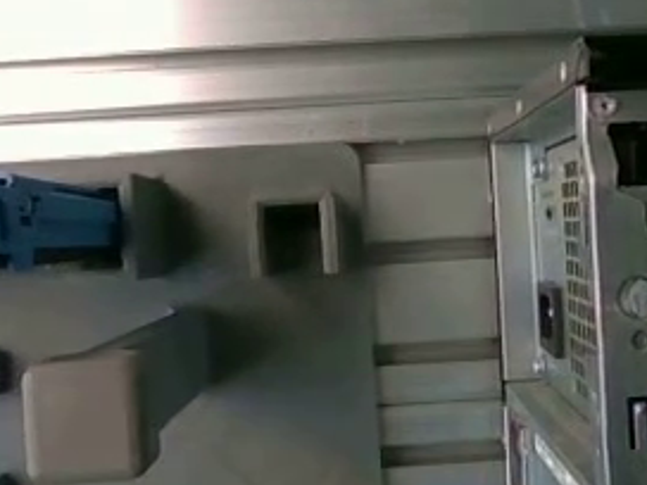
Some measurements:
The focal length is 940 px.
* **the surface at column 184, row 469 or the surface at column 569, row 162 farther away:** surface at column 184, row 469
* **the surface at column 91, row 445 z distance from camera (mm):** 229
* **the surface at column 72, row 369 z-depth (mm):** 231
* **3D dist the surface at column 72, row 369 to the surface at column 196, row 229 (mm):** 142
